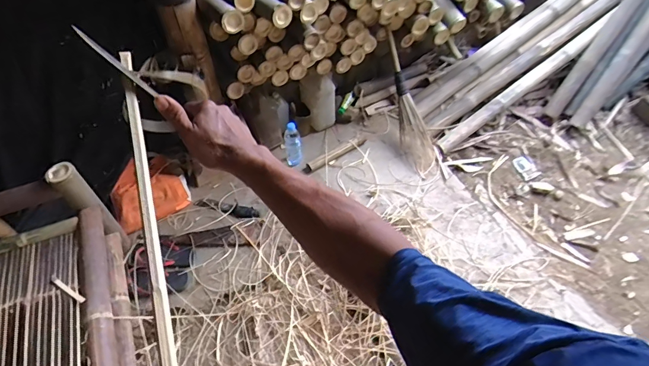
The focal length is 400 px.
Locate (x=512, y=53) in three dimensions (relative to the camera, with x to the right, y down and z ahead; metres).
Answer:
(0.974, -0.669, 2.056)

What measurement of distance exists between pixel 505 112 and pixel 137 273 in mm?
1689

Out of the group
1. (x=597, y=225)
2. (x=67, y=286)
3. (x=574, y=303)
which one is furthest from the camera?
(x=597, y=225)

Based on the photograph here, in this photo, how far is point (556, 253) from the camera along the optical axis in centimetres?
143.8

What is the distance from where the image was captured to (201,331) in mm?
1321

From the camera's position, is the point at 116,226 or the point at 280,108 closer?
the point at 116,226

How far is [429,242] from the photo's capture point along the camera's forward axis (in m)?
1.433

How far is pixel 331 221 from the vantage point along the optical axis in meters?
0.414

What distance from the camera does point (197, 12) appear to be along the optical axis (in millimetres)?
1289

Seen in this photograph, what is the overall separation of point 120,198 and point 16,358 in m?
0.637

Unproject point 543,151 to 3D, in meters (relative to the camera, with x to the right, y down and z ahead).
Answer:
(0.929, -0.135, 1.686)

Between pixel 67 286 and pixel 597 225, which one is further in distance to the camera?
pixel 597 225

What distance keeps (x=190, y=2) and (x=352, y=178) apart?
872 mm

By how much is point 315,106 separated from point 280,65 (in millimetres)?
304

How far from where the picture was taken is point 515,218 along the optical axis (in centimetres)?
154.2

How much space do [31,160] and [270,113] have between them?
0.884 m

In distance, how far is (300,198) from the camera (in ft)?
1.433

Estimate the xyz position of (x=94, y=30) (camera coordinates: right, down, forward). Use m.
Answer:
(-0.770, -0.509, 1.328)

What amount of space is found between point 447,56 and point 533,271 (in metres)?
1.206

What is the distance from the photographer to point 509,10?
1.862m

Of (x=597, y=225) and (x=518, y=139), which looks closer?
(x=597, y=225)

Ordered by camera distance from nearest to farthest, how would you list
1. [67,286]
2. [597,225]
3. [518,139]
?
[67,286] → [597,225] → [518,139]

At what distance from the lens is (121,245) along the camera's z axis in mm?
1392
